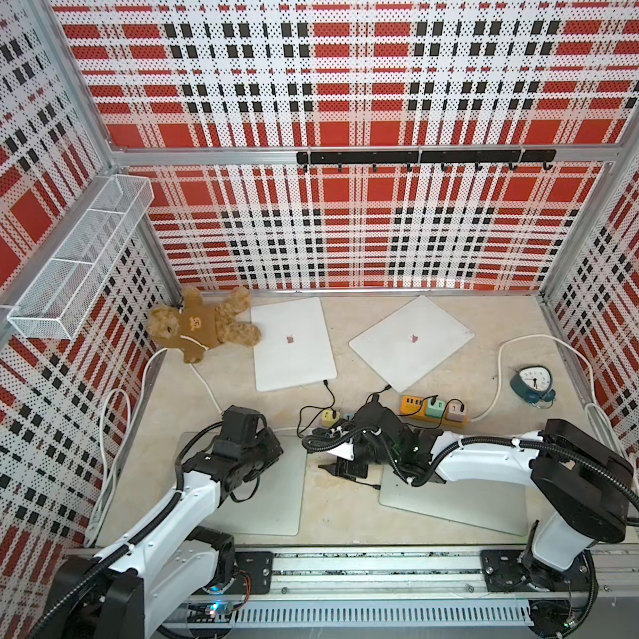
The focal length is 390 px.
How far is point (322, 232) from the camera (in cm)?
112.6
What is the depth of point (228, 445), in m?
0.673
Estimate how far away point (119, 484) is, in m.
0.873
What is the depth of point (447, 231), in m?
1.125
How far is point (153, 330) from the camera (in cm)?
104.0
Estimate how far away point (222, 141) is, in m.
0.900
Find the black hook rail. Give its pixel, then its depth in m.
(375, 158), 0.897 m
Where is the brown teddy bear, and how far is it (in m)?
(194, 326), 1.047 m
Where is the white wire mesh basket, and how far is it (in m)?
(56, 304), 0.695 m
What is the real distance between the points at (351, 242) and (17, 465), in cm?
89.8
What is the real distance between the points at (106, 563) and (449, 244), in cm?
106.2
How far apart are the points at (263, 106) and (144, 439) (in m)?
0.814
